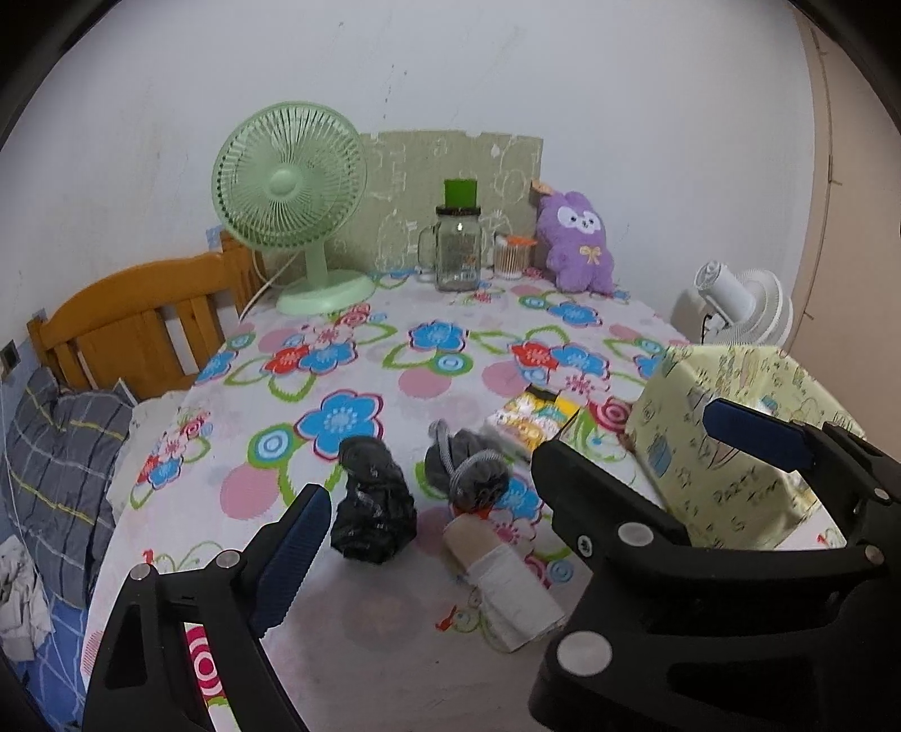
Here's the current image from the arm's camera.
Measure the width of the socks from the image. Report lengths in metres. Leave out the unit.
0.059
Can you tell how far the socks is from the camera? Report lengths in metres. Leave out the unit.
0.217
